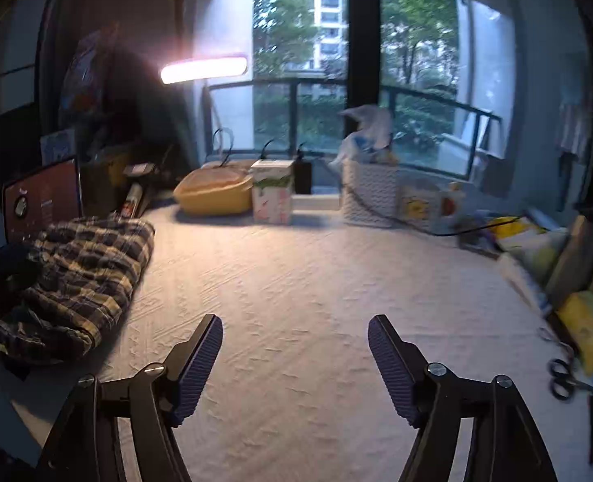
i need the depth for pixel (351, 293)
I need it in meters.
0.290 meters
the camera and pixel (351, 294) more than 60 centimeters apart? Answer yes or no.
No
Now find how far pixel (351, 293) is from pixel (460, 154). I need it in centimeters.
214.9 centimeters
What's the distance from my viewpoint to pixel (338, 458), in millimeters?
132 millimeters
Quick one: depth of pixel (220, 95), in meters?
1.805 meters
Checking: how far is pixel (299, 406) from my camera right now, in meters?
0.173 meters
